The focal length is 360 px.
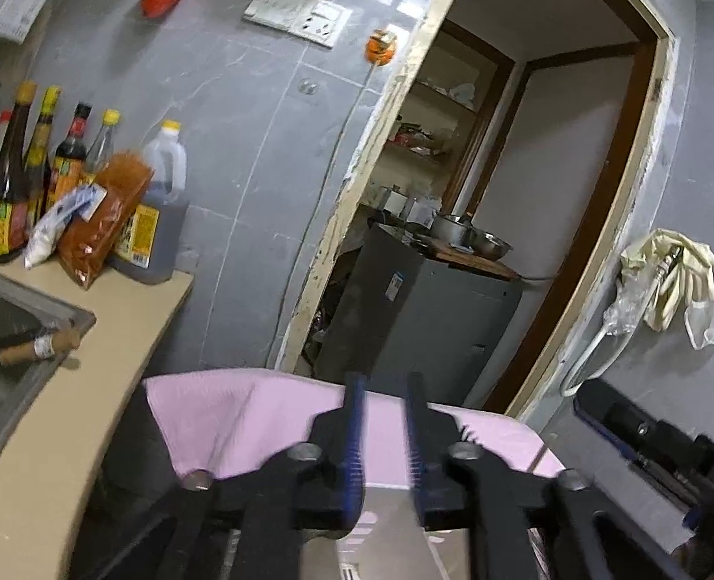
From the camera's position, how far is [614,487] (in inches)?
25.58

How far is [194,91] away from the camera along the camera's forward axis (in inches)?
19.13

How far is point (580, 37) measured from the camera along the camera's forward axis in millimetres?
1110

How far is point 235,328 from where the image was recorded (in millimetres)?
659

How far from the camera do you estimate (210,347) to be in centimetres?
66.2

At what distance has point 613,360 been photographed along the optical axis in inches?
30.38

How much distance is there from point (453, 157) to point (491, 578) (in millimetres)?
2123

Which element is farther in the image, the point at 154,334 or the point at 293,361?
the point at 293,361

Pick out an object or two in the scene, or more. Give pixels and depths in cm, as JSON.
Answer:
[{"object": "socket plate", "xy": [296, 12], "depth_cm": 45.9}, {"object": "grey cabinet", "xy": [418, 318], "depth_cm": 115.7}, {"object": "beige counter", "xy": [83, 382], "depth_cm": 26.8}, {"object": "doorway", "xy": [510, 192], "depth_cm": 155.1}]

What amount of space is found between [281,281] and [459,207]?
1.512m

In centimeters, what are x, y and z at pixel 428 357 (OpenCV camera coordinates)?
(25.6, 24.2, 124.1)

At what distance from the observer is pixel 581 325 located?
2.796 feet

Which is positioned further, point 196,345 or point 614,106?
point 614,106

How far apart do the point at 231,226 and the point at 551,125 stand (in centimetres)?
149.3

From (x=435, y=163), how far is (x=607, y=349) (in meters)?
1.471

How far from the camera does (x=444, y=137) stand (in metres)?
1.934

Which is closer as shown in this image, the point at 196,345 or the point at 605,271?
the point at 196,345

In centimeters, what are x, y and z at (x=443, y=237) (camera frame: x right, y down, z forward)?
(35.0, -21.8, 141.4)
